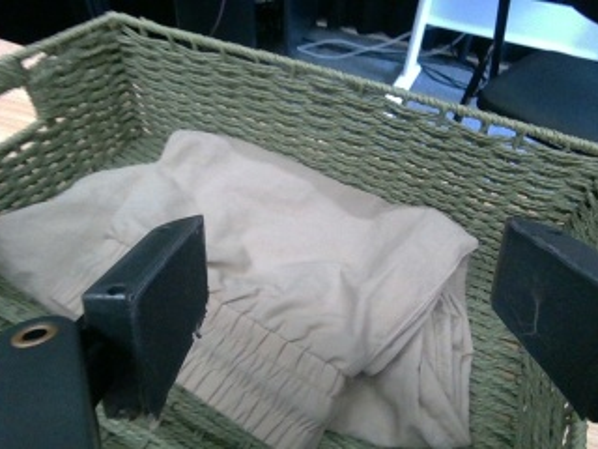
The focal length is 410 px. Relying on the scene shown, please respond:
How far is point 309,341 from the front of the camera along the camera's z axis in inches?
8.69

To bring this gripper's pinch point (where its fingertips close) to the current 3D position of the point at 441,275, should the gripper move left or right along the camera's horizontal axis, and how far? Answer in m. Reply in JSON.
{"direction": "right", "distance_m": 0.072}

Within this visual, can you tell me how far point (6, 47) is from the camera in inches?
21.20

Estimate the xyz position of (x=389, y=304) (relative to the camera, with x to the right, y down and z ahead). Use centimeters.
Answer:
(5.1, 4.5, 22.7)

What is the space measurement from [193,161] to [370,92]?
14.2cm

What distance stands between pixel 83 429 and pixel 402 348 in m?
0.201

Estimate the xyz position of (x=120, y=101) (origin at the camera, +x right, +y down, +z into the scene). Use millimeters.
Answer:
(-158, -109, 364)

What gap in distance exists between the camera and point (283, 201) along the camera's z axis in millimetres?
309

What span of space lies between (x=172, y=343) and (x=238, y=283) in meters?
0.175

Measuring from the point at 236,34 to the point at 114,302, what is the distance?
64.91 inches

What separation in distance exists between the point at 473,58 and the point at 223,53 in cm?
191.0

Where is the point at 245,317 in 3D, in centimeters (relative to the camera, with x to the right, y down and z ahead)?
(-3.0, 5.3, 23.3)

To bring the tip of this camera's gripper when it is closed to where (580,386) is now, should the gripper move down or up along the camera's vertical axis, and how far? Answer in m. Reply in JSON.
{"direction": "down", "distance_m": 0.021}

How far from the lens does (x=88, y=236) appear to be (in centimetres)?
28.0

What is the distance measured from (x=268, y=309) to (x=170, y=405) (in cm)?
8.0

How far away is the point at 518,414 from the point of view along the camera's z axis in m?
0.229

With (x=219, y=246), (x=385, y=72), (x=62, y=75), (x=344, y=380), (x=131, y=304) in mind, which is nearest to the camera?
(x=131, y=304)

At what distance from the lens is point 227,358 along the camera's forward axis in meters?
0.221

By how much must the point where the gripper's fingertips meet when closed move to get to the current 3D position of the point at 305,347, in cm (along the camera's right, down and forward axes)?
(-0.8, 6.0, 10.7)

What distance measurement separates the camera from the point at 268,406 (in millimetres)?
207

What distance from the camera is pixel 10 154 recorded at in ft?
0.962

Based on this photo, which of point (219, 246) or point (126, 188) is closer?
point (219, 246)

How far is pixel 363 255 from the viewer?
28.2cm

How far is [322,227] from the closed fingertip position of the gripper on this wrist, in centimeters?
18.9

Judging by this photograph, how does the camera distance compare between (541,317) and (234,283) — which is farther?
(234,283)

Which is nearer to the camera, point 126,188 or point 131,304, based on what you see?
point 131,304

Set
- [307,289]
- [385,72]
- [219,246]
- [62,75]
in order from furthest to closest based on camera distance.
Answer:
[385,72]
[62,75]
[219,246]
[307,289]
